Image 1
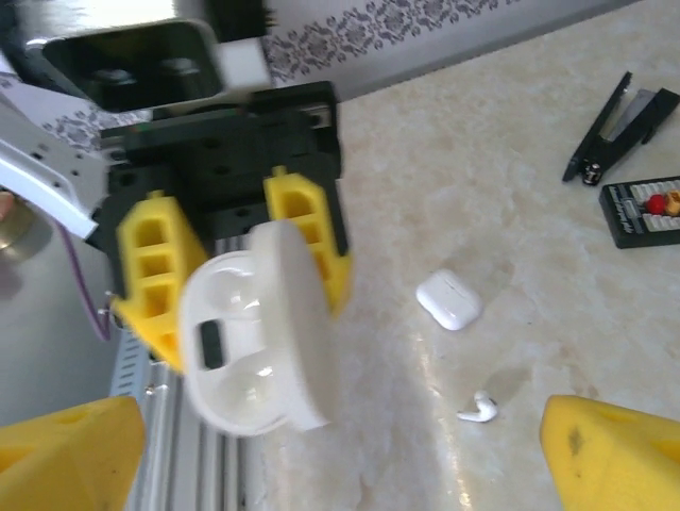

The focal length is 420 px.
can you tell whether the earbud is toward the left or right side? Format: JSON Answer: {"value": "right"}
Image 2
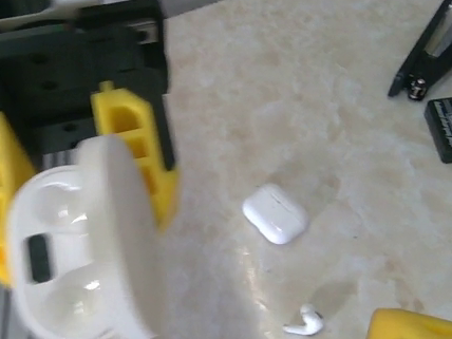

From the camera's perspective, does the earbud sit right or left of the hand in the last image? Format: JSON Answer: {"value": "right"}
